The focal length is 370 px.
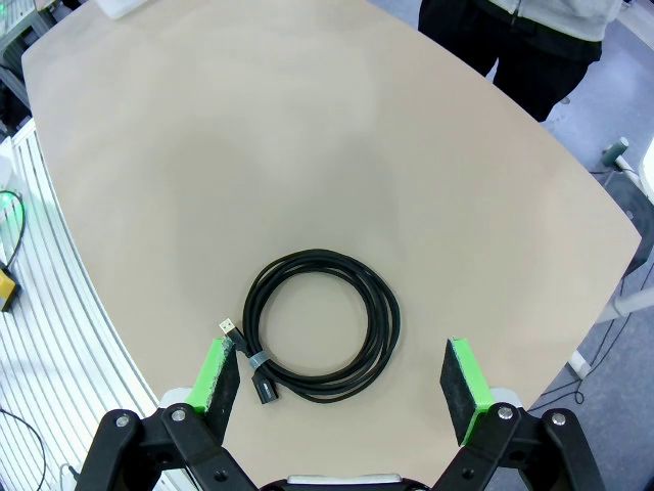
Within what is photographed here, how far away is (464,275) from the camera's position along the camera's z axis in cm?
38.5

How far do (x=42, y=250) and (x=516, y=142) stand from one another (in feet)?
2.772

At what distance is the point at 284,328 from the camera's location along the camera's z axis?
0.377m

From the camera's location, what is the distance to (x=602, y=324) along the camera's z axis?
45.75 inches

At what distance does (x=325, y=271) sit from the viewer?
0.388 m

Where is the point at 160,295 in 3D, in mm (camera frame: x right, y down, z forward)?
(-192, 48, 394)

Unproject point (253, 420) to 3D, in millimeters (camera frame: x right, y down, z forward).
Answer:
(-77, 171, 349)

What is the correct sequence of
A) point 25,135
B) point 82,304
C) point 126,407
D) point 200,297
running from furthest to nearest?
point 25,135 > point 82,304 > point 126,407 > point 200,297

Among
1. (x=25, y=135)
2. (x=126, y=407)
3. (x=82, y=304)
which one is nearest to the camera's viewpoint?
(x=126, y=407)

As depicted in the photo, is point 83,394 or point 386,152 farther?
point 83,394

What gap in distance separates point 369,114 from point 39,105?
0.626m

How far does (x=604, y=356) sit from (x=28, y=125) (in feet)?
6.747

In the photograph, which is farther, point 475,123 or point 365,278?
point 475,123

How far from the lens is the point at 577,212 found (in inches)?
15.72

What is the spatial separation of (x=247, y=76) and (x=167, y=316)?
34.9 cm

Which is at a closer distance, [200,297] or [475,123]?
[200,297]

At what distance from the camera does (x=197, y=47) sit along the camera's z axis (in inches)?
20.47

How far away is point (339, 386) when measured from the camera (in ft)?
1.146

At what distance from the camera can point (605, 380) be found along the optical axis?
1097 millimetres

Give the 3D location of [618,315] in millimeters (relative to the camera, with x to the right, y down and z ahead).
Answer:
(1079, 231, 1071)

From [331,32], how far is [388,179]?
0.281m

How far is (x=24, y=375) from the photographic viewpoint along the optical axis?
508 mm

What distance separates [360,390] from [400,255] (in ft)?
0.485
